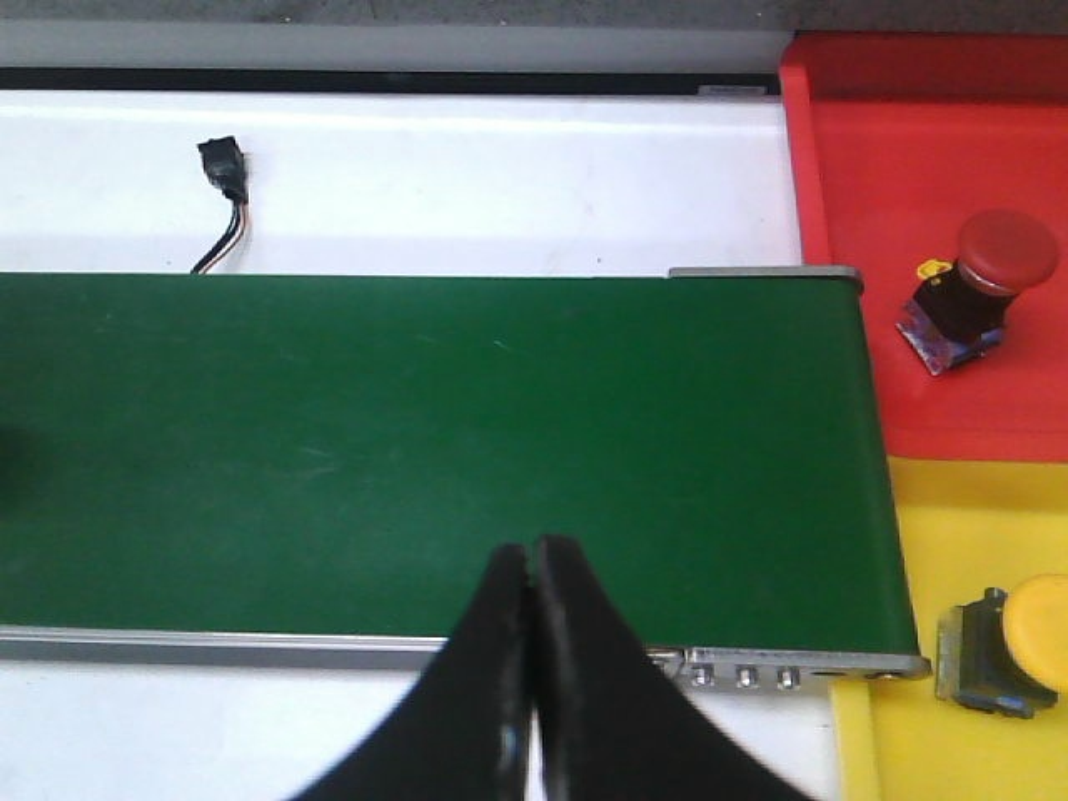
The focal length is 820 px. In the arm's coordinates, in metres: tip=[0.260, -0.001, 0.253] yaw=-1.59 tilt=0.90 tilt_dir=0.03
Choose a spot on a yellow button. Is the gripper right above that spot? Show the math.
Yellow button: pixel (1037, 608)
Spot straight below the gripper: (582, 754)
Error right in the image ≈ 0.148 m
Error up in the image ≈ 0.040 m
Image right, in the arm's axes = (cos(yaw), sin(yaw)) = (cos(-1.59), sin(-1.59)) = (-0.019, -1.000)
Image up, in the arm's axes = (-sin(yaw), cos(yaw)) = (1.000, -0.019)
Move = error right × image right + error up × image up = 0.148 × (-0.019, -1.000) + 0.040 × (1.000, -0.019) = (0.037, -0.149) m
Goal = tip + move = (0.260, -0.001) + (0.037, -0.149) = (0.297, -0.150) m
Distance to move = √(0.037² + (-0.149)²) = 0.154 m
Lined up (within 0.02 m)? 0.154 ≥ 0.02, so no
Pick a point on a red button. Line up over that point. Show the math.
Red button: pixel (1007, 246)
Spot straight below the gripper: (582, 754)
Error right in the image ≈ 0.178 m
Error up in the image ≈ 0.181 m
Image right, in the arm's axes = (cos(yaw), sin(yaw)) = (cos(-1.59), sin(-1.59)) = (-0.019, -1.000)
Image up, in the arm's axes = (-sin(yaw), cos(yaw)) = (1.000, -0.019)
Move = error right × image right + error up × image up = 0.178 × (-0.019, -1.000) + 0.181 × (1.000, -0.019) = (0.178, -0.181) m
Goal = tip + move = (0.260, -0.001) + (0.178, -0.181) = (0.438, -0.182) m
Distance to move = √(0.178² + (-0.181)²) = 0.254 m
Lined up to begin with (within 0.02 m)? 0.254 ≥ 0.02, so no
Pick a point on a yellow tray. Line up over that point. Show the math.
Yellow tray: pixel (985, 524)
Spot straight below the gripper: (582, 754)
Error right in the image ≈ 0.175 m
Error up in the image ≈ 0.094 m
Image right, in the arm's axes = (cos(yaw), sin(yaw)) = (cos(-1.59), sin(-1.59)) = (-0.019, -1.000)
Image up, in the arm's axes = (-sin(yaw), cos(yaw)) = (1.000, -0.019)
Move = error right × image right + error up × image up = 0.175 × (-0.019, -1.000) + 0.094 × (1.000, -0.019) = (0.091, -0.177) m
Goal = tip + move = (0.260, -0.001) + (0.091, -0.177) = (0.351, -0.178) m
Distance to move = √(0.091² + (-0.177)²) = 0.199 m
Lined up to begin with (within 0.02 m)? 0.199 ≥ 0.02, so no
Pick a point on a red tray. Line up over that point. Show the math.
Red tray: pixel (918, 132)
Spot straight below the gripper: (582, 754)
Error right in the image ≈ 0.198 m
Error up in the image ≈ 0.317 m
Image right, in the arm's axes = (cos(yaw), sin(yaw)) = (cos(-1.59), sin(-1.59)) = (-0.019, -1.000)
Image up, in the arm's axes = (-sin(yaw), cos(yaw)) = (1.000, -0.019)
Move = error right × image right + error up × image up = 0.198 × (-0.019, -1.000) + 0.317 × (1.000, -0.019) = (0.313, -0.204) m
Goal = tip + move = (0.260, -0.001) + (0.313, -0.204) = (0.573, -0.205) m
Distance to move = √(0.313² + (-0.204)²) = 0.374 m
Lined up to begin with (within 0.02 m)? 0.374 ≥ 0.02, so no
